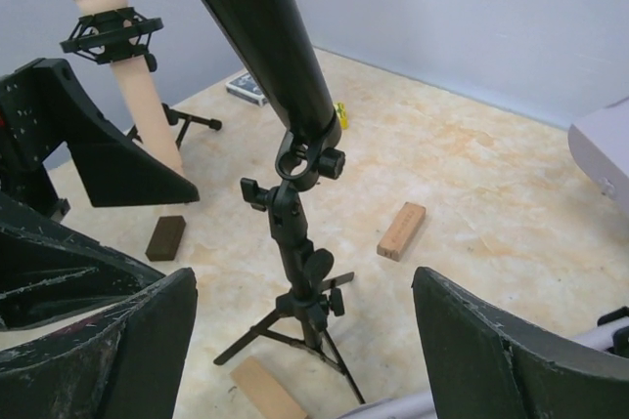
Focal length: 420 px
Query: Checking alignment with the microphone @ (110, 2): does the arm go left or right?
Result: Left
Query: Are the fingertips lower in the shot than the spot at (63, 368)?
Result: Nope
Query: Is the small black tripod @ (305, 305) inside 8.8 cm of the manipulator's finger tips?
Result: Nope
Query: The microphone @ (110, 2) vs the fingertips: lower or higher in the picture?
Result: Higher
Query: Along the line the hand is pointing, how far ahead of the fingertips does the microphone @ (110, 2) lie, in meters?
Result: 0.313 m
